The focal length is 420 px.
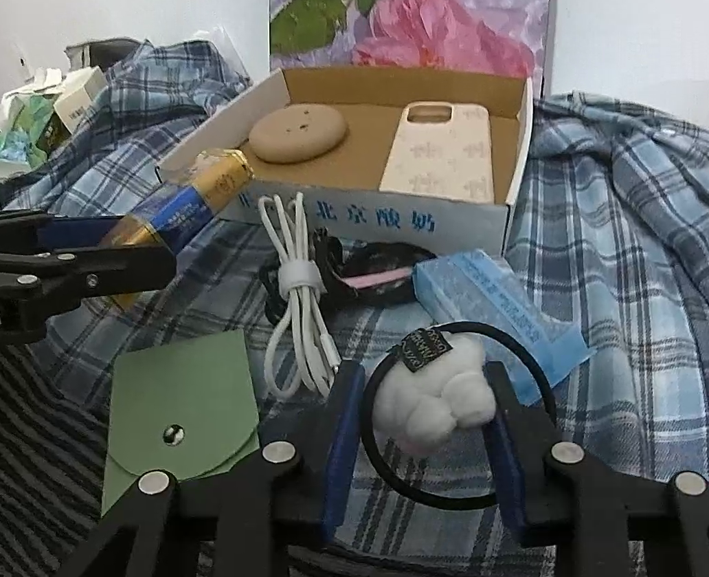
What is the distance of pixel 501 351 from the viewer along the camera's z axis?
0.481ft

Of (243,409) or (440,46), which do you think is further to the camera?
(440,46)

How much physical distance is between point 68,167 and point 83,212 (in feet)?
0.261

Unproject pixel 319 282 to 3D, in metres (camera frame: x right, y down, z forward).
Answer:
(-0.016, -0.002, 0.191)

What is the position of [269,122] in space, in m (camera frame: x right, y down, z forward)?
(-0.075, -0.138, 0.332)

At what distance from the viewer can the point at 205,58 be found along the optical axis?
439mm

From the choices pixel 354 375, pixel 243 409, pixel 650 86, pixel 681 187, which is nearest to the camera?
pixel 354 375

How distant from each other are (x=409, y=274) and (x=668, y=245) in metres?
0.151

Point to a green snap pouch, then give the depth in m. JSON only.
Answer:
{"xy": [185, 404], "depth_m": 0.162}

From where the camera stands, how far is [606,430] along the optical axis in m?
0.132

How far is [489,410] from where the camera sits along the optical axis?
0.305 ft

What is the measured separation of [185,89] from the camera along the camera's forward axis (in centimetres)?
41.5

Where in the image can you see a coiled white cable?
(298, 300)

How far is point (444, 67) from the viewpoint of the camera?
13.22 inches

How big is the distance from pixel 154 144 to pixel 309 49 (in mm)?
184

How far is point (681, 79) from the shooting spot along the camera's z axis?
0.951ft

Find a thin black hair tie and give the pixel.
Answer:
(435,400)

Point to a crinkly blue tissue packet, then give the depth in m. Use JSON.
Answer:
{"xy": [501, 307], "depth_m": 0.157}

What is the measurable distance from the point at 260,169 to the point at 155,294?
0.437 feet

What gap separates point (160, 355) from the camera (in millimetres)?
184

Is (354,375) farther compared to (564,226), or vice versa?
(564,226)
